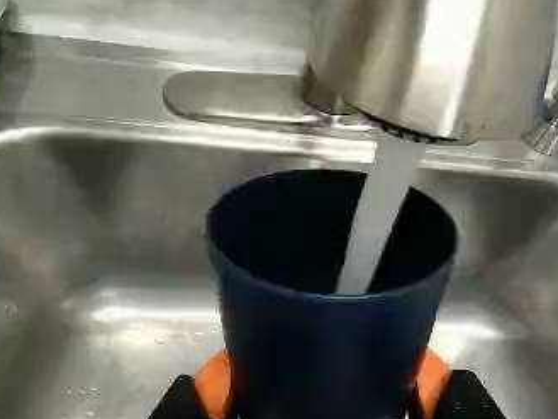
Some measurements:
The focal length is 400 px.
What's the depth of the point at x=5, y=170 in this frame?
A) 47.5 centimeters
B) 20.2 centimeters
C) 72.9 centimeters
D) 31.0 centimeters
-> D) 31.0 centimeters
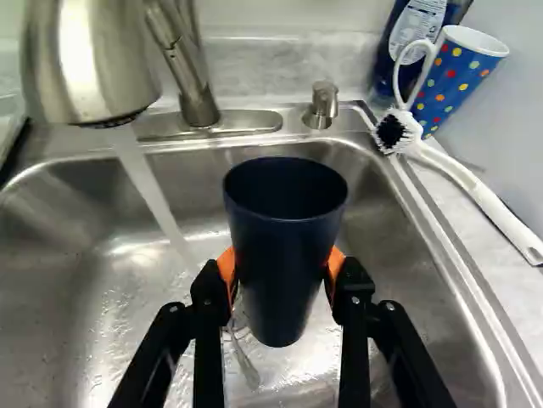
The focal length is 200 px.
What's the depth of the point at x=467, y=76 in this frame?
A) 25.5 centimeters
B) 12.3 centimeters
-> A) 25.5 centimeters
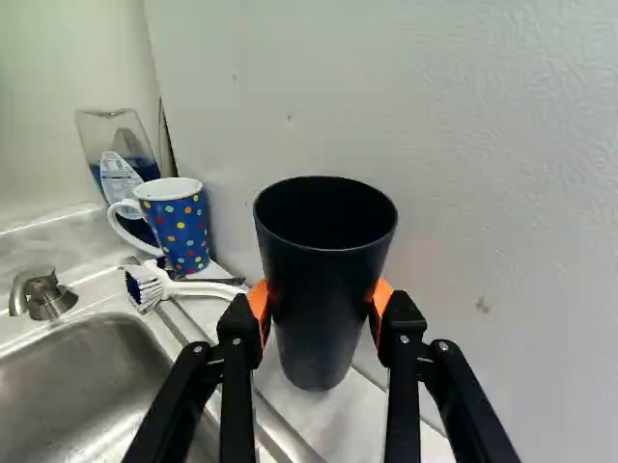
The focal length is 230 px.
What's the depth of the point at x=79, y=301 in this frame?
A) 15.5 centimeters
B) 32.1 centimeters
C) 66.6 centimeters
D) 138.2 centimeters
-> B) 32.1 centimeters
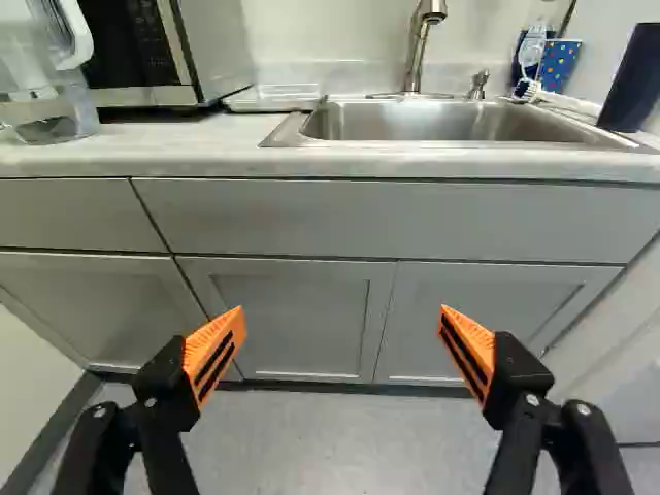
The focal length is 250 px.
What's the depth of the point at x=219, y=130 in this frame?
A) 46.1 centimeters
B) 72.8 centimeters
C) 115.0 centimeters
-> A) 46.1 centimeters
